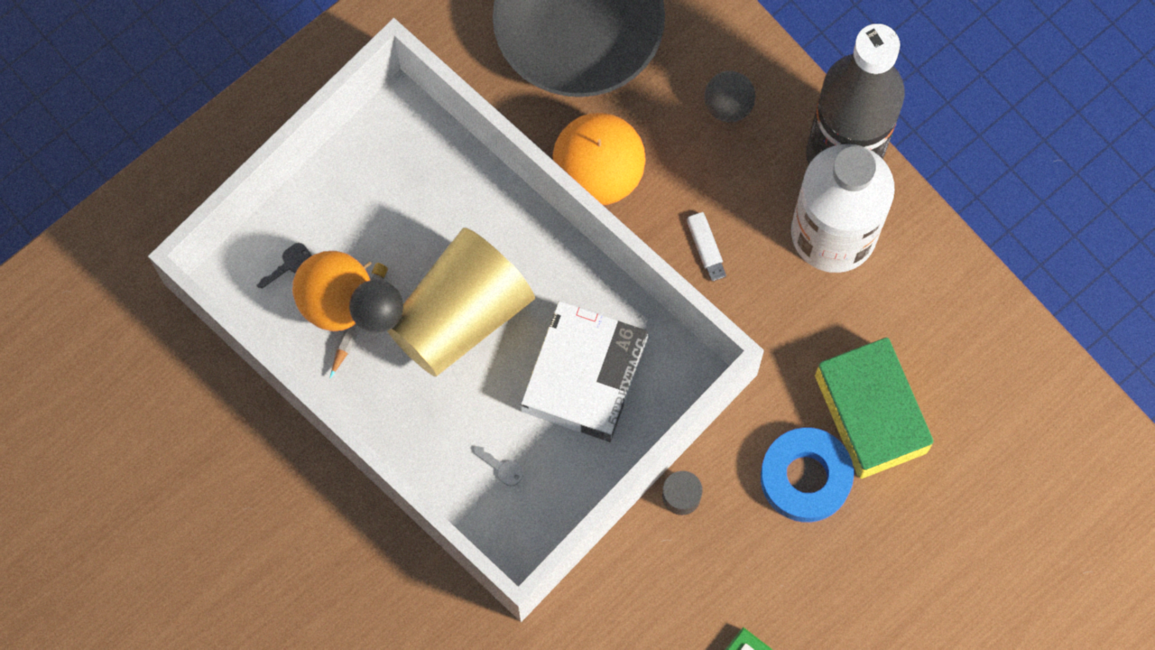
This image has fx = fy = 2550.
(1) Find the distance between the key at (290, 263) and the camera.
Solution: Looking through the camera, the key at (290, 263) is about 6.4 ft away.
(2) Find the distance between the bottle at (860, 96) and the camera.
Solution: Looking through the camera, the bottle at (860, 96) is about 6.0 ft away.
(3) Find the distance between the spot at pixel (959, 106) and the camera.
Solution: Looking through the camera, the spot at pixel (959, 106) is about 9.1 ft away.
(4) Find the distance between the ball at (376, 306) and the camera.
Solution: Looking through the camera, the ball at (376, 306) is about 6.1 ft away.
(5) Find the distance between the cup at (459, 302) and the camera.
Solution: Looking through the camera, the cup at (459, 302) is about 6.2 ft away.
